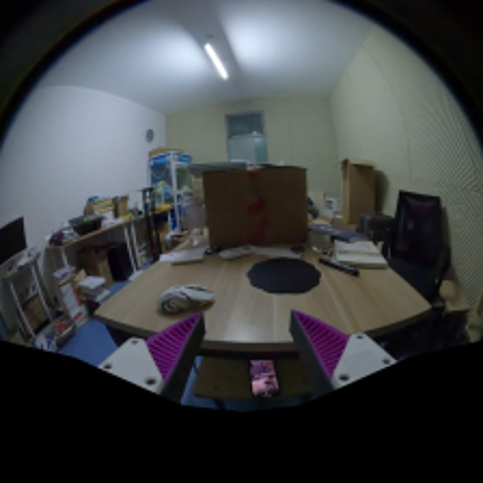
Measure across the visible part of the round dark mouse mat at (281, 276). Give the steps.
Actual size ≈ 19.4 cm
Edge pixels: (249, 276), (320, 276)
Size in the image = 320 - 249 = 71 px
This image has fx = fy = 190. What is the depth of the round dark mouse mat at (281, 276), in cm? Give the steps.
Depth = focal length × actual size / size in the image = 190 × 19.4 / 71 = 51.9 cm
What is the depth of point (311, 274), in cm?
48.0
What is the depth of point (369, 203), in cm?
191.7
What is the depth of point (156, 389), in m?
0.05
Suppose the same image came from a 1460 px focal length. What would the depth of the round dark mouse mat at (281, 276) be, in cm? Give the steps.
Depth = focal length × actual size / size in the image = 1460 × 19.4 / 71 = 398.9 cm
